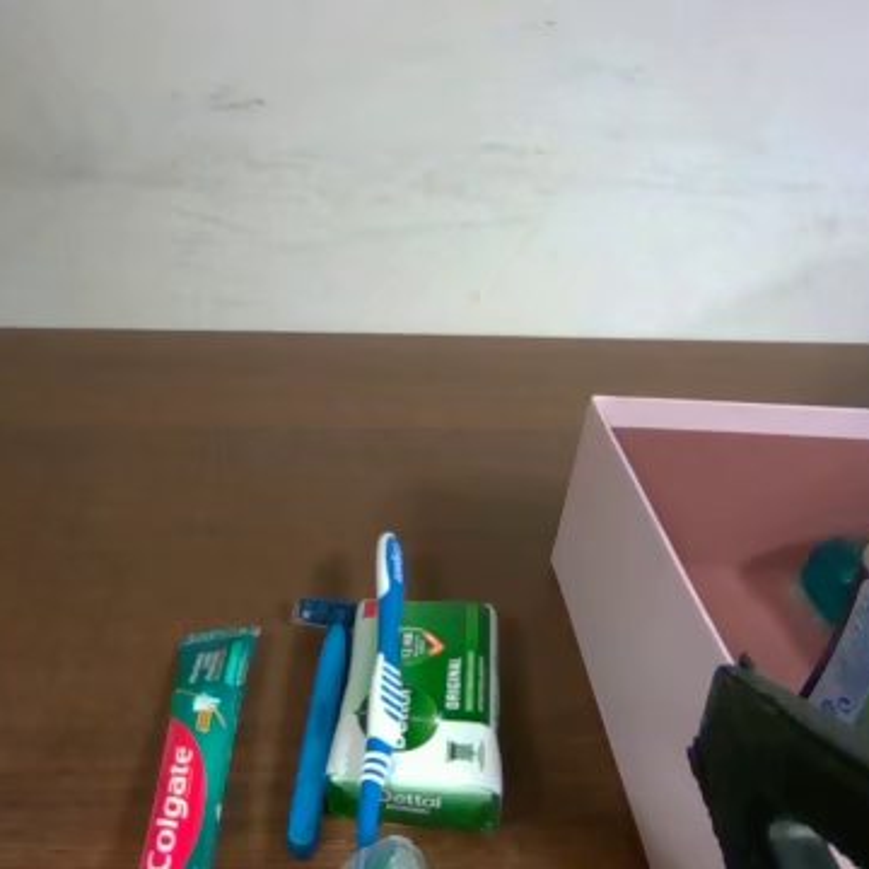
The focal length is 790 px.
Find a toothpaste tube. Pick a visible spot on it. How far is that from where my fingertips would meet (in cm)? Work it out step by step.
Where the fingertips would meet: at (319, 714), depth ≈ 9.5 cm
Toothpaste tube: at (216, 652), depth ≈ 31.1 cm
Forward = object depth - fingertip depth = 31.1 - 9.5 = 21.6 cm
Right of the fingertips ≈ -4.3 cm
Down from the fingertips ≈ 5.2 cm
Total distance = √(forward² + right² + down²) = √(21.6² + (-4.3)² + 5.2²) = 22.6 cm
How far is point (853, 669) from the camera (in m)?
0.25
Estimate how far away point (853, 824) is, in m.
0.07
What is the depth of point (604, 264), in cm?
60.4
